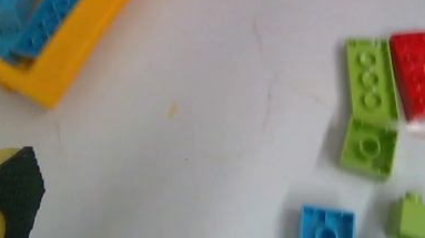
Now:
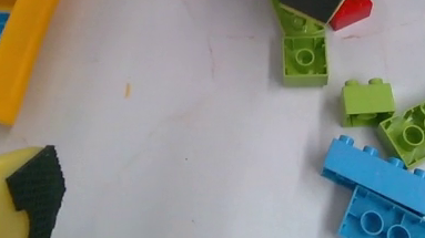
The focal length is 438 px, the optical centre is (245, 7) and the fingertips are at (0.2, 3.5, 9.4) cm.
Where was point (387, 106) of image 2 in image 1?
out of view
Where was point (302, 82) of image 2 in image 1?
[357, 169]
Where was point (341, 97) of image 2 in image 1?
[397, 207]
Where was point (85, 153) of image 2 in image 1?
[114, 161]
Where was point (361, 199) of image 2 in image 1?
out of view
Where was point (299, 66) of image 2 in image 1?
[359, 153]
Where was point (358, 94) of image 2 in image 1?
[418, 213]
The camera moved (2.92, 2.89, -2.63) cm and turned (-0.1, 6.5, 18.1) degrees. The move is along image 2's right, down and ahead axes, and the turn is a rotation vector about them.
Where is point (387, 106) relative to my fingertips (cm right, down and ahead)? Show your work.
Same point in image 1: out of view, so can't triangulate
Estimated depth ~ 27.8 cm
Right of the camera = (x - centre x) * depth / focal length = (387 - 245) * 27.8 / 438 = 9.0 cm
Down from the camera = (y - centre y) * depth / focal length = (106 - 7) * 27.8 / 438 = 6.3 cm
Offset = (right, down, depth) - fingertips = (9.0, 6.3, 27.8) - (0.2, 3.5, 9.4) = (8.8, 2.8, 18.4) cm
Between the fingers? no
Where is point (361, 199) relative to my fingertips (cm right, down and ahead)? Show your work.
Same point in image 1: out of view, so can't triangulate
Estimated depth ~ 26.5 cm
Right of the camera ~ 7.0 cm
Down from the camera ~ 11.8 cm
Offset = (right, down, depth) - fingertips = (7.0, 11.8, 26.5) - (0.2, 3.5, 9.4) = (6.8, 8.3, 17.1) cm
Between the fingers? no
